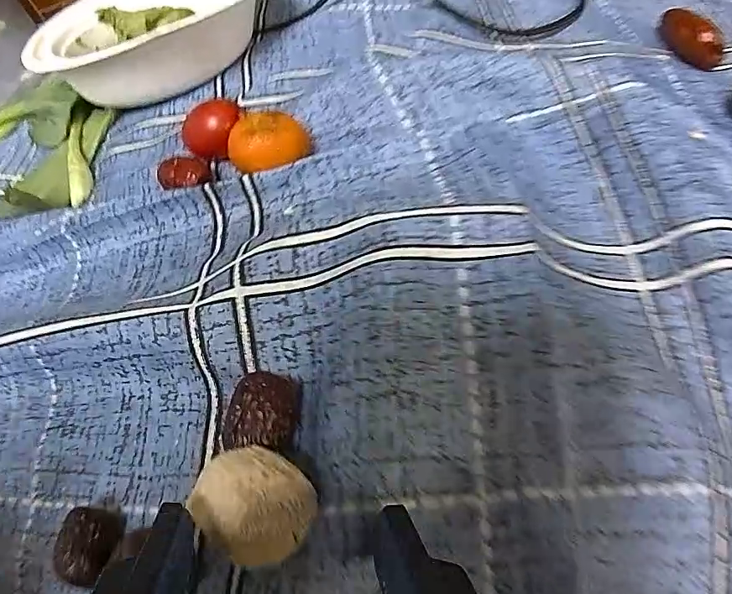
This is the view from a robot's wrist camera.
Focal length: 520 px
> How far away does the dark date at (262,410) sit from the point where this was shot? Answer in centimeters. Return JSON.
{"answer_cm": 13.9}
> How far off is the blue checked cloth at (539,392) from whoever took this picture? Answer in centimeters. Return JSON.
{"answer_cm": 13.4}
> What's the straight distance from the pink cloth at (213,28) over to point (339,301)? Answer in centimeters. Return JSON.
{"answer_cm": null}
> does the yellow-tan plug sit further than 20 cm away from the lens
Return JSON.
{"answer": null}
